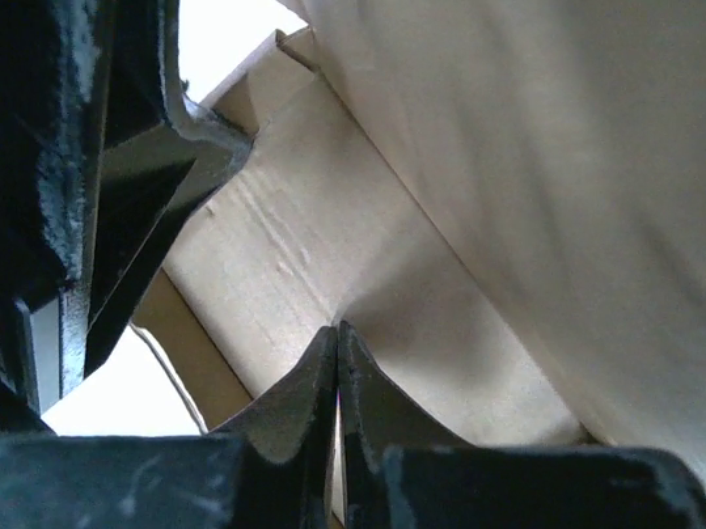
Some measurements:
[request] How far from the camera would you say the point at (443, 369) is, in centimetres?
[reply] 15.1 cm
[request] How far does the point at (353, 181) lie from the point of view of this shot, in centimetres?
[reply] 14.9 cm
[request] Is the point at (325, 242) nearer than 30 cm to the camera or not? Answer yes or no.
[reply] yes
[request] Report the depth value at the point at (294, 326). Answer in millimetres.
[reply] 160 mm
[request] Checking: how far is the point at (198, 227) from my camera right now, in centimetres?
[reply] 16.3 cm
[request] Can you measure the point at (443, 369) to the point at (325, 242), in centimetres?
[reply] 5.1 cm
